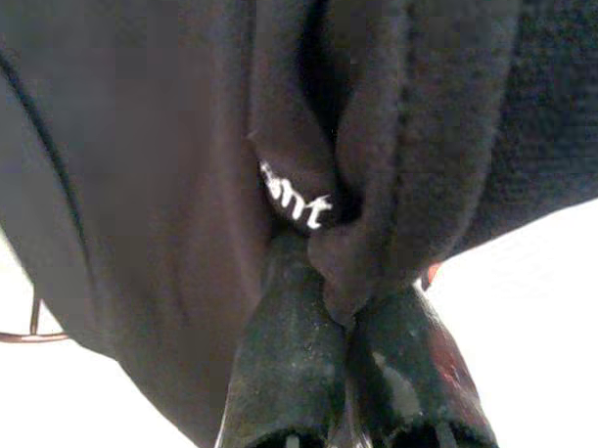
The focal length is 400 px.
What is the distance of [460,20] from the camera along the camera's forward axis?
2.48 inches

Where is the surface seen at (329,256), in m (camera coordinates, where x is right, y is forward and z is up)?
(0.005, 0.065, -0.005)

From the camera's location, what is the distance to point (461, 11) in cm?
6.3

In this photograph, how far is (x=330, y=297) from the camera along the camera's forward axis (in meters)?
0.064

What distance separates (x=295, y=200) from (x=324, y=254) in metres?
0.013

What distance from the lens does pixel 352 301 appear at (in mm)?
63

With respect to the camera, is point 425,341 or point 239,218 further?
point 239,218

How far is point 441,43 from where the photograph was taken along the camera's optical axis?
6.5 cm

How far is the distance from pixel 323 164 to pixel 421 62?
0.024m

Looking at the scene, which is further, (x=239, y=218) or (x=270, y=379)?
(x=239, y=218)

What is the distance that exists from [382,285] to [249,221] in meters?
0.043

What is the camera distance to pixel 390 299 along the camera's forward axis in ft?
0.211

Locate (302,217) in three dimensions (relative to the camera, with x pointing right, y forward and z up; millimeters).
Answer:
(1, 73, 1)

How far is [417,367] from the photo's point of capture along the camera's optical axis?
2.21 inches

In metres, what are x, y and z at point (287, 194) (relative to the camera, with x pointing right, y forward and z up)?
(-0.002, 0.075, 0.006)

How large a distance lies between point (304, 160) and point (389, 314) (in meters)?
0.029

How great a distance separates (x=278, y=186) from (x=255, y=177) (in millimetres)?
15

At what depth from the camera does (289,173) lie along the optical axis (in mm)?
72

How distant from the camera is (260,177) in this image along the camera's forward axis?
0.089 m
